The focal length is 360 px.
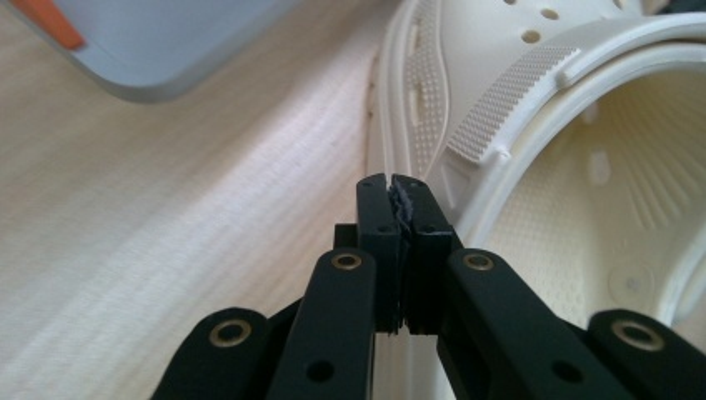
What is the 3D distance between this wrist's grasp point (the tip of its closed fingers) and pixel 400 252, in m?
0.029

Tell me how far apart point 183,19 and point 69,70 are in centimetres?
5.0

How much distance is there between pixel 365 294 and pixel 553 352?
3.0cm

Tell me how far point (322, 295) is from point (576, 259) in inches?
6.40

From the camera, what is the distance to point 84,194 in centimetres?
13.3

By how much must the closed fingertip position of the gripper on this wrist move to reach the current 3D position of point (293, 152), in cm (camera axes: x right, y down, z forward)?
(-3.6, -2.3, 4.6)

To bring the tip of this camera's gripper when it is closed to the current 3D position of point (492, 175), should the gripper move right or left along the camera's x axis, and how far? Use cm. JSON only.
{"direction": "right", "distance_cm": 2.6}

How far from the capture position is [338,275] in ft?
0.227

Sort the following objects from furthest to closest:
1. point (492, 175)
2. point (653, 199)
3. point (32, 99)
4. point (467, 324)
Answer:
point (653, 199), point (32, 99), point (492, 175), point (467, 324)

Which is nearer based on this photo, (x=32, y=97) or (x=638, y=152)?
(x=32, y=97)

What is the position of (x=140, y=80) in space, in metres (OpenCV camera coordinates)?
(-0.082, -0.046, 0.139)

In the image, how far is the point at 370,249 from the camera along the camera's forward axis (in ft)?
0.261

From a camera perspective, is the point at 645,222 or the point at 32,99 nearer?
the point at 32,99

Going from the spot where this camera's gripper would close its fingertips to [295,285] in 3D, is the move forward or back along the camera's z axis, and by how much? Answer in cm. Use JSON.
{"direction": "forward", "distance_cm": 3.1}

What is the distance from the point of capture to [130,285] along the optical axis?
0.128 metres

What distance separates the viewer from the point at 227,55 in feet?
0.530

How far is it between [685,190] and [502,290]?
0.497ft

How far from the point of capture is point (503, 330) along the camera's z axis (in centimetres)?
5.6

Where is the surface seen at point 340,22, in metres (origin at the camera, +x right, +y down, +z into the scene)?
(-0.007, -0.091, 0.185)

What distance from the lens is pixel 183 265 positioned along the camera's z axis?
0.134m

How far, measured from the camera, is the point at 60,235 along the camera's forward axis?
127mm

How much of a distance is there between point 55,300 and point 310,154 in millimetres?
106

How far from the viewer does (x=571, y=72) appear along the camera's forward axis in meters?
0.093

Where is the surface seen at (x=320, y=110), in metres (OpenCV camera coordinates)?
(-0.015, -0.041, 0.167)

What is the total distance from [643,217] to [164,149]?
0.216m

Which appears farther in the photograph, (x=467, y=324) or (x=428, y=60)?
(x=428, y=60)

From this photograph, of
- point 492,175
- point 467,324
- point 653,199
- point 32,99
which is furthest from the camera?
point 653,199
